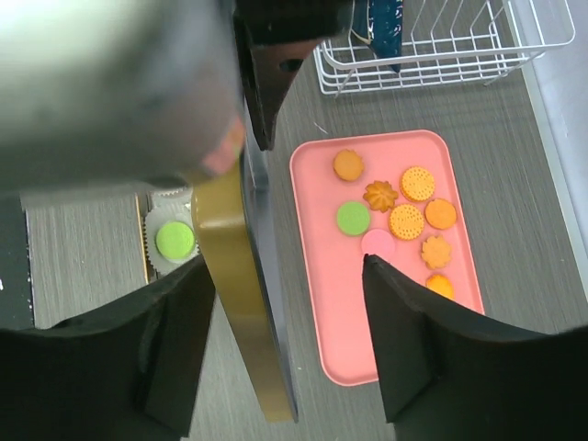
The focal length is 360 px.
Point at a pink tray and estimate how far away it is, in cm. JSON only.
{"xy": [333, 257], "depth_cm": 45.8}
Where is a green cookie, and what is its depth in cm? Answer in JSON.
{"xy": [354, 218], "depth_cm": 46.2}
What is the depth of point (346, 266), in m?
0.459
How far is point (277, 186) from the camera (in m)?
0.467
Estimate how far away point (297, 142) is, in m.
0.479
